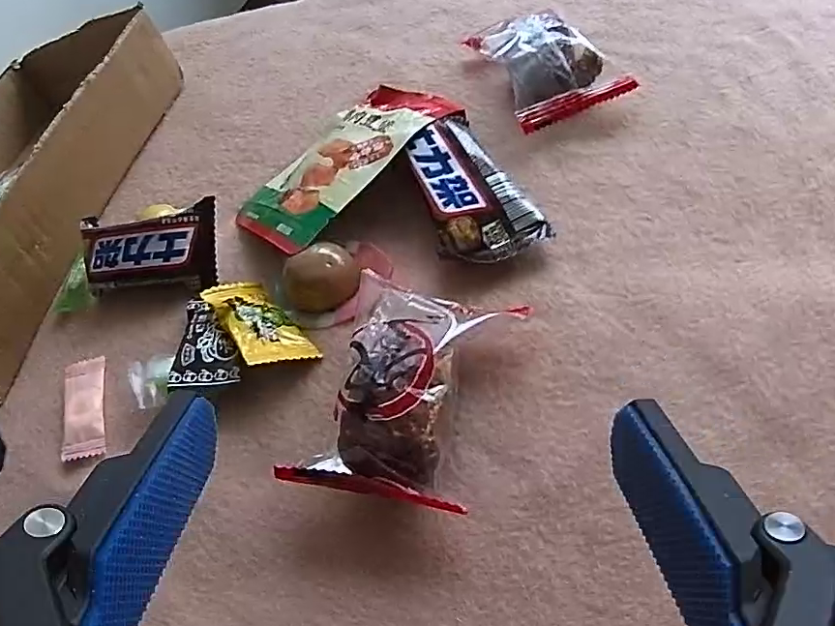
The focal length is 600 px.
Operator: What would you say the width of the brown egg-like snack at pixel (321, 276) is in cm?
Robot: 2.9
Operator: Can you tell how far the brown egg-like snack at pixel (321, 276) is from the camera in cm?
Robot: 21.0
Operator: Quick one: depth of the dark-snack bag at pixel (397, 390) in cm?
Robot: 15.4
